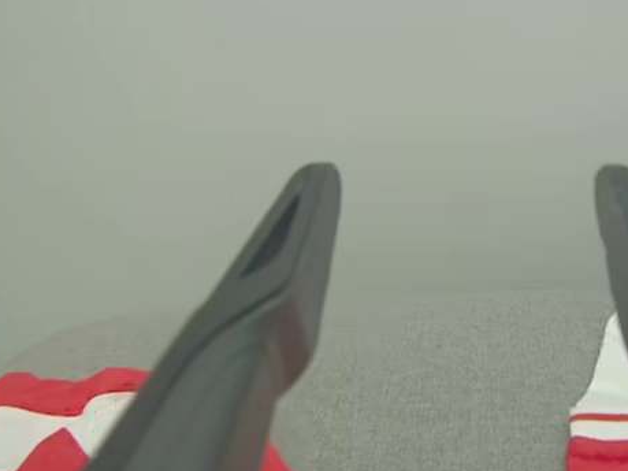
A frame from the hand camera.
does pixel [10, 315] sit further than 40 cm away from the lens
yes
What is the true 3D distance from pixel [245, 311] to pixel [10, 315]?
It's about 94.3 cm.
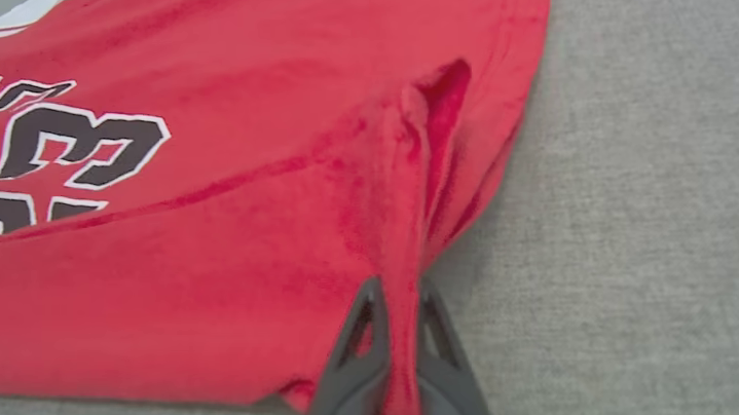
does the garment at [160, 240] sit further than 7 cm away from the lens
yes
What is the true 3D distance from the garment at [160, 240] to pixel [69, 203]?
It's about 5.5 cm.
